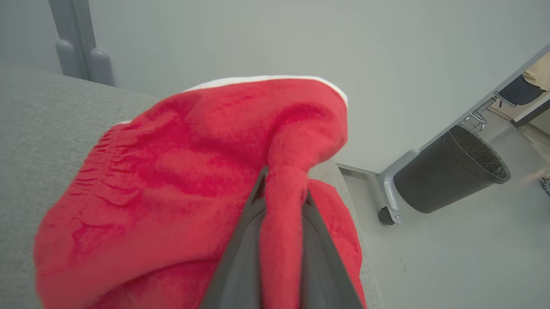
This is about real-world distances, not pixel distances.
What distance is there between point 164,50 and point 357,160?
0.714 meters

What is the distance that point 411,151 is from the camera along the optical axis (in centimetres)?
79.2

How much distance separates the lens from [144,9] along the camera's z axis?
413mm

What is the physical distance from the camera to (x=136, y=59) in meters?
0.488

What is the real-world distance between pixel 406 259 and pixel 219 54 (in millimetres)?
893

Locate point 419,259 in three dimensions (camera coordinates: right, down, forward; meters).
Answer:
(0.529, 0.386, 0.790)

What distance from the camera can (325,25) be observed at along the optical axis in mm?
464

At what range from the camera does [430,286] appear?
28.79 inches

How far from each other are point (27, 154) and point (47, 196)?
0.050 metres

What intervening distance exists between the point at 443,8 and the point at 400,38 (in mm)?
95

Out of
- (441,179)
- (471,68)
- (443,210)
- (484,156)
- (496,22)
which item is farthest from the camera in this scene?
(443,210)

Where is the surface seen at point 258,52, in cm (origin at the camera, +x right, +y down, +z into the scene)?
(-3.9, -23.4, 49.7)

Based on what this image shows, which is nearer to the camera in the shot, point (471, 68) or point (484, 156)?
point (471, 68)

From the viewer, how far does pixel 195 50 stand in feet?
1.585

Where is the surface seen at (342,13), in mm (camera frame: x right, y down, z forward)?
(141, -294, 450)

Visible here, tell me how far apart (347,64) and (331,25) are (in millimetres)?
106

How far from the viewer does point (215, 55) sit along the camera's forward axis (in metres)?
0.494

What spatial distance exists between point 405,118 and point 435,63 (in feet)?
0.596

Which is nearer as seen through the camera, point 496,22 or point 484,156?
point 496,22

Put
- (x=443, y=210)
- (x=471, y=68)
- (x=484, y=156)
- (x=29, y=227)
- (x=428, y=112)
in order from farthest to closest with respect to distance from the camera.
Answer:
(x=443, y=210)
(x=484, y=156)
(x=428, y=112)
(x=471, y=68)
(x=29, y=227)

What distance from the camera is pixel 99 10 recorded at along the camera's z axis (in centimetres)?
40.6

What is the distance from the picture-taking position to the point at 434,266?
2.616 ft

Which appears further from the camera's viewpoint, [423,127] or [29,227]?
[423,127]
